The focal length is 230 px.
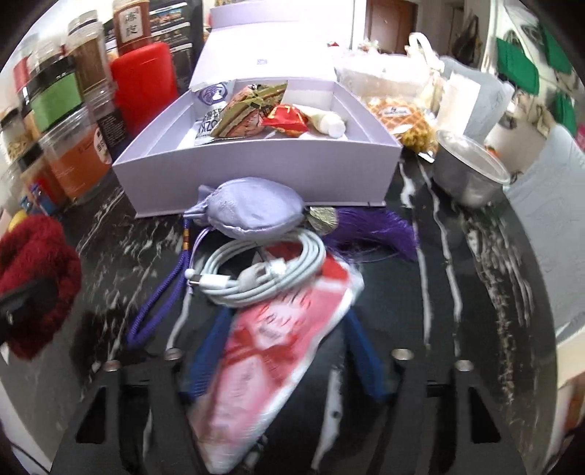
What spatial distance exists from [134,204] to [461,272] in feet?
0.904

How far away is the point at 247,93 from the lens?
190 mm

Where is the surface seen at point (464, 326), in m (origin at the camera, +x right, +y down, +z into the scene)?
(0.123, 0.053, 0.114)

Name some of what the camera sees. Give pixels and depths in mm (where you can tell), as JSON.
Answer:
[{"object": "coiled white cable", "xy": [263, 272]}, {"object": "metal bowl", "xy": [468, 172], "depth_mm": 146}, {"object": "purple tassel", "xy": [369, 230], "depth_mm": 148}, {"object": "open lilac box", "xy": [257, 171], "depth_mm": 147}, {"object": "lilac satin pouch", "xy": [252, 212], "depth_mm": 118}]

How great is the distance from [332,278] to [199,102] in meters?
0.318

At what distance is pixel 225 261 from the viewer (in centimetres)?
14.0

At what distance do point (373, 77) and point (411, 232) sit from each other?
22.5 cm

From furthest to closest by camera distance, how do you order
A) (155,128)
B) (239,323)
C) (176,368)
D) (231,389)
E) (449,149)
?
(155,128), (449,149), (239,323), (231,389), (176,368)

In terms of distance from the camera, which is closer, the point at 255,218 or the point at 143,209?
the point at 255,218

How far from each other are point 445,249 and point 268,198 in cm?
14.6

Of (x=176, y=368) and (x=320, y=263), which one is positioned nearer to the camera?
(x=176, y=368)

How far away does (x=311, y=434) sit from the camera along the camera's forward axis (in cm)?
8.5

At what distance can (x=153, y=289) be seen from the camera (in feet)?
0.431

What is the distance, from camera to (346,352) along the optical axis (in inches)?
4.39

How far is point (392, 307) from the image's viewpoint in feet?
0.413

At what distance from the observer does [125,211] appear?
0.579 ft

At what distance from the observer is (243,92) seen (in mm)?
198

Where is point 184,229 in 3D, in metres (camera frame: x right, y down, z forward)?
(-0.080, -0.016, 0.162)
